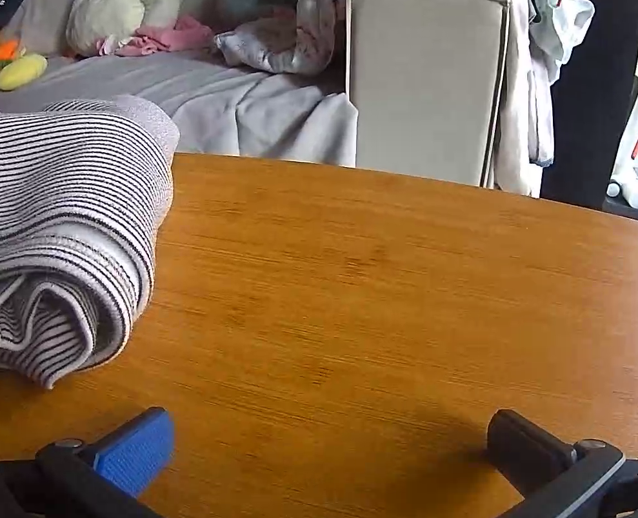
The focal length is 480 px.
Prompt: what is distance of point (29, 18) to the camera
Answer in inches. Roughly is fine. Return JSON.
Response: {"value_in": 59}

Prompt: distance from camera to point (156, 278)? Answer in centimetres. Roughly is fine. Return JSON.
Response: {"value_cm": 22}

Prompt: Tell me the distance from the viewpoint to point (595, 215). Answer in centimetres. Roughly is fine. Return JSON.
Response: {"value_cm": 28}

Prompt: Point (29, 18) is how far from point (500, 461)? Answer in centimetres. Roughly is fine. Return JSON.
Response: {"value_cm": 210}

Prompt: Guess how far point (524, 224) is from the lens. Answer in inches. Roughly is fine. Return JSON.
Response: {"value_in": 10}

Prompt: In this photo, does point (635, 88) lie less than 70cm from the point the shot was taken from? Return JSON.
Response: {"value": false}

